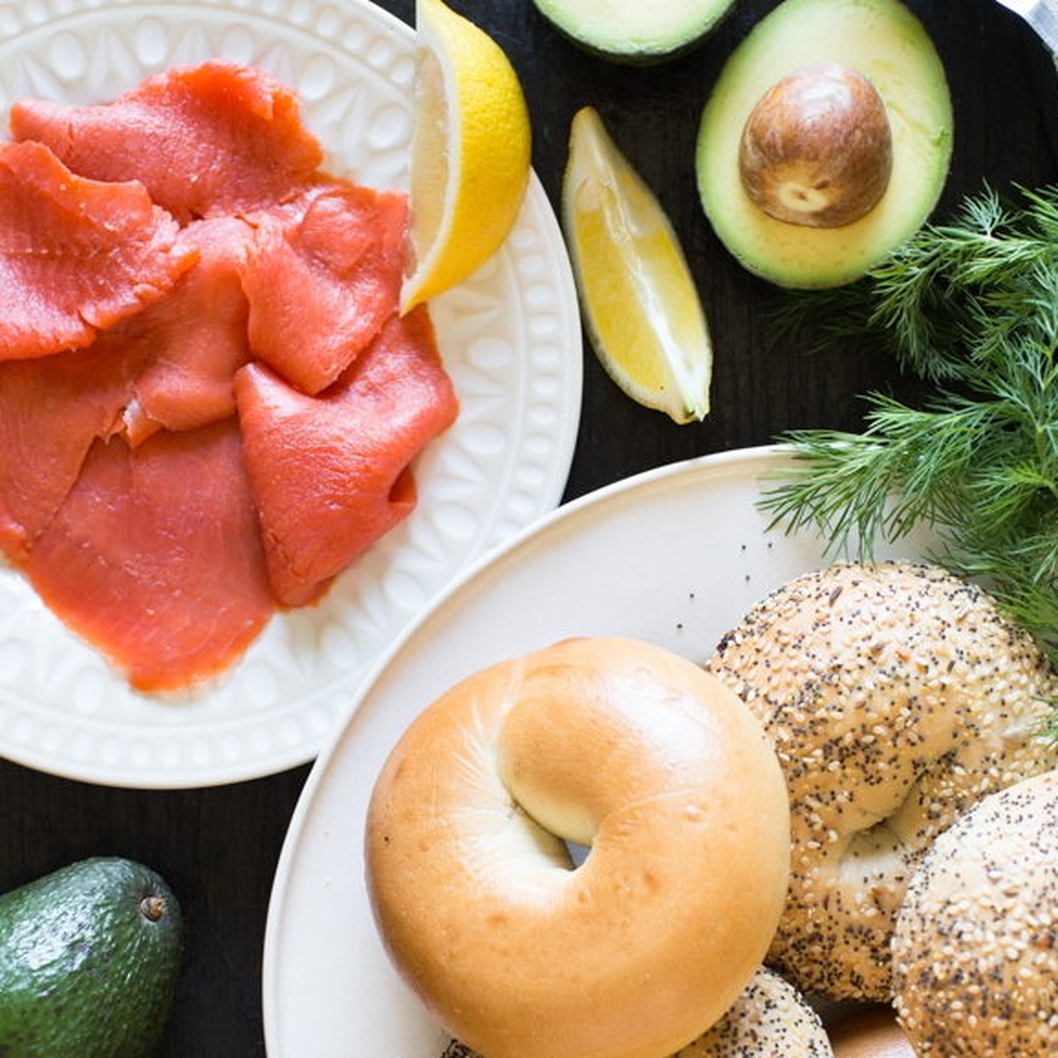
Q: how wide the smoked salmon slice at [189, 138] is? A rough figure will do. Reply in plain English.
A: Just about 4 cm.
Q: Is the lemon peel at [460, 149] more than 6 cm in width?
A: no
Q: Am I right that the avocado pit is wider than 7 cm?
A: no
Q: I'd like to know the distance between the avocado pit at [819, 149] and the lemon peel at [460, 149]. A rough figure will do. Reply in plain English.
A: The distance is about 9 cm.
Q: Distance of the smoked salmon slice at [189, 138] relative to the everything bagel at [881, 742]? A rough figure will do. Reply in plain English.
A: 25 cm
